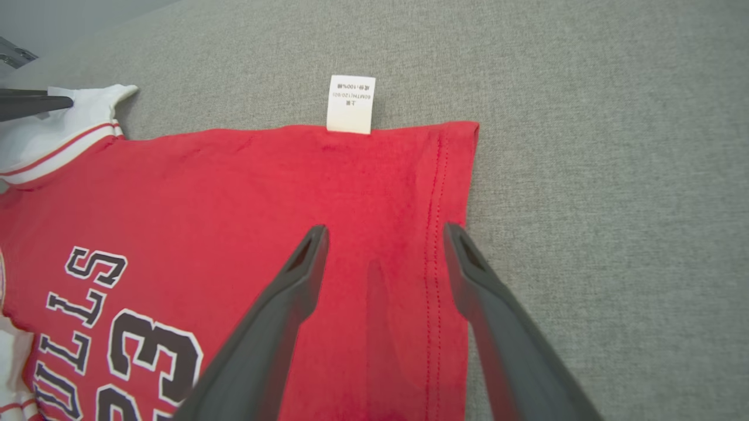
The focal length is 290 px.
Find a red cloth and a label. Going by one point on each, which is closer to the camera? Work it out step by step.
Red cloth: at (233, 187), depth: about 18.6 cm
Label: at (350, 104), depth: about 16.4 cm
Comparison: 16.4 < 18.6
Closer: label
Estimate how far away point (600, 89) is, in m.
0.152
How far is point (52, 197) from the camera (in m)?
0.237
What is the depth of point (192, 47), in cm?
25.3
